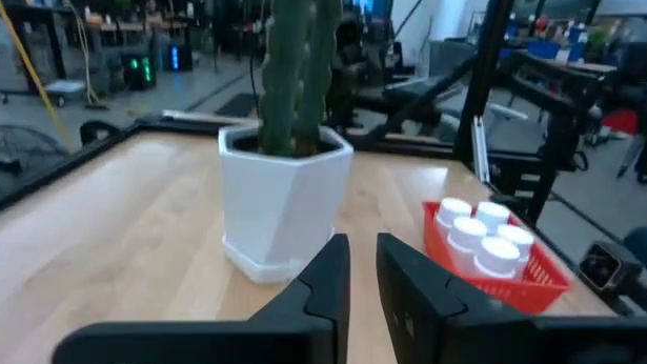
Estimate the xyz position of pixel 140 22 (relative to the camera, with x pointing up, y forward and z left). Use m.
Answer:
(1.747, 3.743, 2.005)

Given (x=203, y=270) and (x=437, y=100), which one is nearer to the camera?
(x=203, y=270)

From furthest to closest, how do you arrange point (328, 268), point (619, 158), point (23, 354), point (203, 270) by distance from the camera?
point (619, 158)
point (203, 270)
point (23, 354)
point (328, 268)

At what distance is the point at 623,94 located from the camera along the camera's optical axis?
68.6 centimetres

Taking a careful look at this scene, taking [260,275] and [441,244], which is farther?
[441,244]

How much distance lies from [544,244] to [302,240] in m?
0.367

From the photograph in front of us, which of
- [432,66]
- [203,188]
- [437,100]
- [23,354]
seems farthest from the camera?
[432,66]

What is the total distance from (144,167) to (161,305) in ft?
1.110

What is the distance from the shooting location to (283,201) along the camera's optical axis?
1.021ft

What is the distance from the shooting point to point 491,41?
2.253 ft

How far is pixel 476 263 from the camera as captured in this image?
339 millimetres

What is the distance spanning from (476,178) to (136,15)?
4198mm

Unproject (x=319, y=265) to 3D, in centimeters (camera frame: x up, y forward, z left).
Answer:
(-2.0, 8.1, 0.1)

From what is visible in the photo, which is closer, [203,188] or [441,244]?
[441,244]

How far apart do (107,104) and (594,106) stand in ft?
12.308

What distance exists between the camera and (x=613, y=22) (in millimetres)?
3670

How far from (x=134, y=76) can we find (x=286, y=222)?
163.65 inches

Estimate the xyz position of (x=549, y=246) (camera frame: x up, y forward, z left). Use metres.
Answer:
(-0.093, 0.477, -0.323)

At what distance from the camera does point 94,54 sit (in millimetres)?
3556

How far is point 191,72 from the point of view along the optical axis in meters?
4.842

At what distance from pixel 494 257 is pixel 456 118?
2.490 feet

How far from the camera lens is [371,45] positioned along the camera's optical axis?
596 mm

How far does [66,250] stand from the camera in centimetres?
37.4
